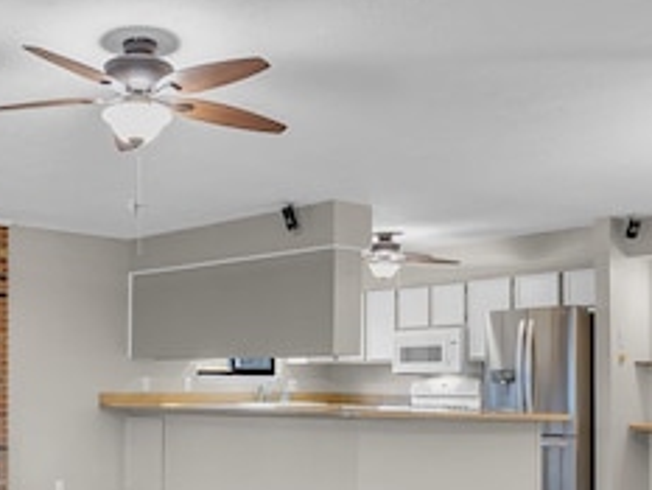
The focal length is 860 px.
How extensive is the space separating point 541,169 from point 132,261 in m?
3.62

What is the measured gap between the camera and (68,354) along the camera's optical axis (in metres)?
7.06

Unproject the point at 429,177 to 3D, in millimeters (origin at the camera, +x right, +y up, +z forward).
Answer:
(593, 383, 5767)

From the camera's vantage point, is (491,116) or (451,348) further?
(451,348)

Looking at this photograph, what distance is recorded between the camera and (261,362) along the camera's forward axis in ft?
28.2

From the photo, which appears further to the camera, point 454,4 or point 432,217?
point 432,217

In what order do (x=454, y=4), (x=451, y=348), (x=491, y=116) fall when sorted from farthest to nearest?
(x=451, y=348) > (x=491, y=116) > (x=454, y=4)

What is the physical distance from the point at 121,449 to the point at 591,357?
3928 millimetres

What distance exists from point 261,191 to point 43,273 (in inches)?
86.5

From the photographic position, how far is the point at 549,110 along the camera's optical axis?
4.50 m

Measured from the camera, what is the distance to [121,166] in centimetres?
517

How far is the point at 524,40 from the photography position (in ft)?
11.8

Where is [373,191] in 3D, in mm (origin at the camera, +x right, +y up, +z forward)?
(273, 326, 6111)

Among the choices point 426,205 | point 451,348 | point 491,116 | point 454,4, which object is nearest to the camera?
point 454,4

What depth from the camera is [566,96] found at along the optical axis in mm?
4303

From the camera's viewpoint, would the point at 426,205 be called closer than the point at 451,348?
Yes

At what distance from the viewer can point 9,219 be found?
665cm

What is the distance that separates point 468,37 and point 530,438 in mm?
3106

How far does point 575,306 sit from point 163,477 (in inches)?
140

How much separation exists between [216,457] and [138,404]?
3.20 feet

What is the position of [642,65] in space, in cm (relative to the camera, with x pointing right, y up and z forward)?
(121, 68, 398)

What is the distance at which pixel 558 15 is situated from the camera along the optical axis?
3.40 metres

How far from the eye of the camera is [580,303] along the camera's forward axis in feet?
24.6
